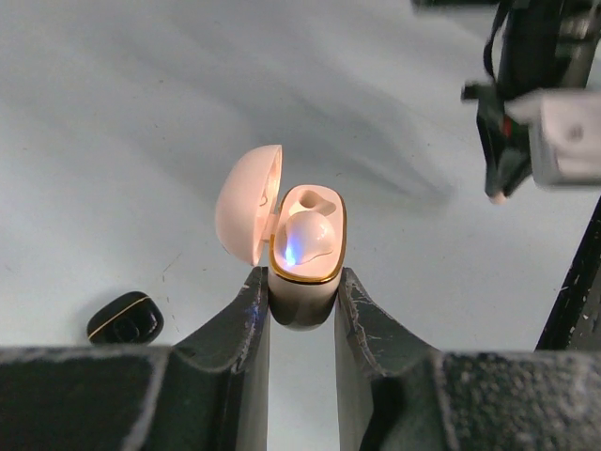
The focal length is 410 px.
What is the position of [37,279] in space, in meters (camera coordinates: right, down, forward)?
(-0.220, 0.045, 0.343)

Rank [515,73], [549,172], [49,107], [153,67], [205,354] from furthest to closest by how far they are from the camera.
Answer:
[153,67], [49,107], [515,73], [549,172], [205,354]

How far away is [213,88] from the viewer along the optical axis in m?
0.433

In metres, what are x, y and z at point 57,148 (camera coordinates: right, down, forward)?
(-0.231, -0.073, 0.389)

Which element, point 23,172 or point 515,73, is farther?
point 23,172

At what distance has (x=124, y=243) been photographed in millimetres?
361

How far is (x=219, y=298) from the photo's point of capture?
1.149ft

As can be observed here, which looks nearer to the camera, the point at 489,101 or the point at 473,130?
the point at 489,101

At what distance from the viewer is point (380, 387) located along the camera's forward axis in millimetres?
50

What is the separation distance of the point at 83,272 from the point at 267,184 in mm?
287

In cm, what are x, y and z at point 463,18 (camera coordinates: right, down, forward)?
(21.1, -26.8, 51.4)

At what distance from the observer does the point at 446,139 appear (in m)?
0.437

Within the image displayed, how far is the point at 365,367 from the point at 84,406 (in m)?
0.049

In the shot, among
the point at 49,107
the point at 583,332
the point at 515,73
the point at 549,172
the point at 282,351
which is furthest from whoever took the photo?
the point at 49,107

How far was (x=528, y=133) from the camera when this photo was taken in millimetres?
250

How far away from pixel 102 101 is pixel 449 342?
1.340ft

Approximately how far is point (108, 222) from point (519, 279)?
0.389 meters

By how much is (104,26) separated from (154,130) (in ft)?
0.493

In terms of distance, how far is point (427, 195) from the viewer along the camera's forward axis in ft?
1.338

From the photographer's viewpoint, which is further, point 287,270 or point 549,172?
point 549,172

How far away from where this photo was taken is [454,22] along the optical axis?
1.671 feet

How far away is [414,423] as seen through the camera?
0.135 ft

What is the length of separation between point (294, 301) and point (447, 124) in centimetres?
39.2
